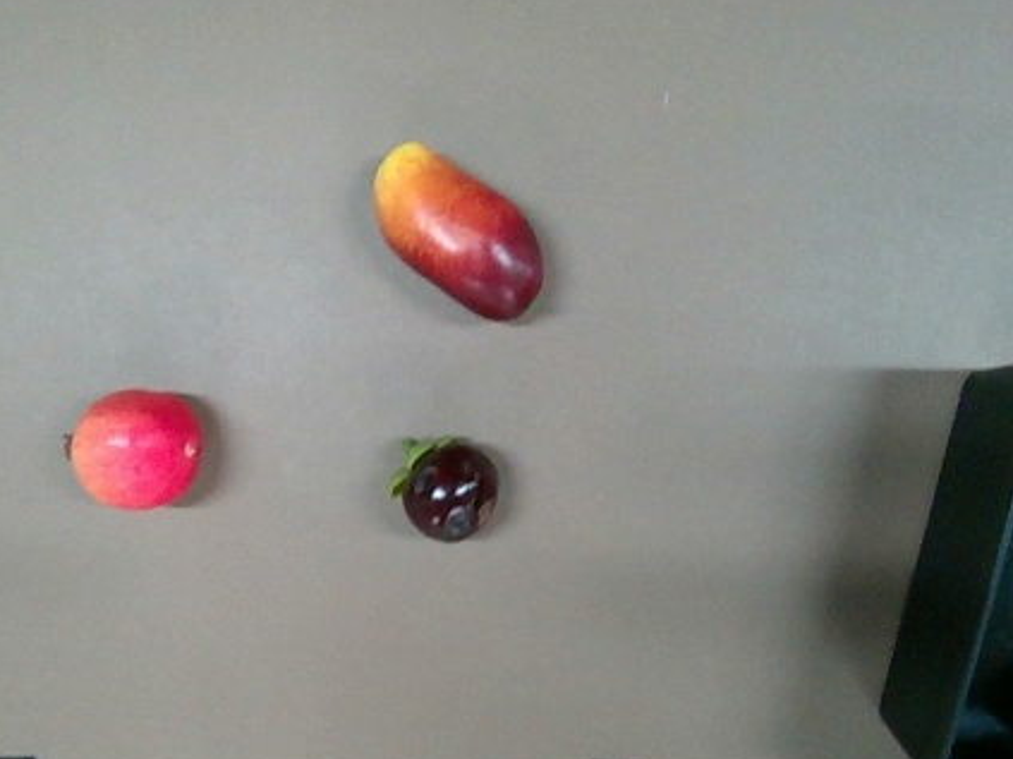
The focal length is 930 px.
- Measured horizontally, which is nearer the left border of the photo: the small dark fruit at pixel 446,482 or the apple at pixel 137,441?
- the apple
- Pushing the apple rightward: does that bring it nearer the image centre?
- yes
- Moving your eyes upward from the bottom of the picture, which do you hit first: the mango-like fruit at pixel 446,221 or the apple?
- the apple
